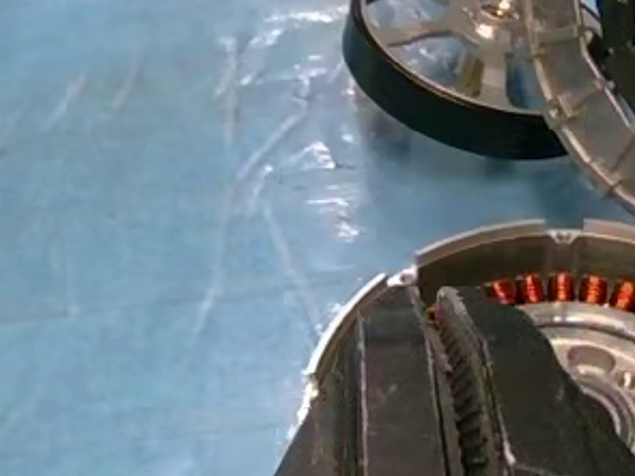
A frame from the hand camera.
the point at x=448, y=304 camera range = 9 centimetres
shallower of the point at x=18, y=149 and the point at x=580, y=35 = The point at x=580, y=35
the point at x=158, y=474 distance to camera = 18 centimetres
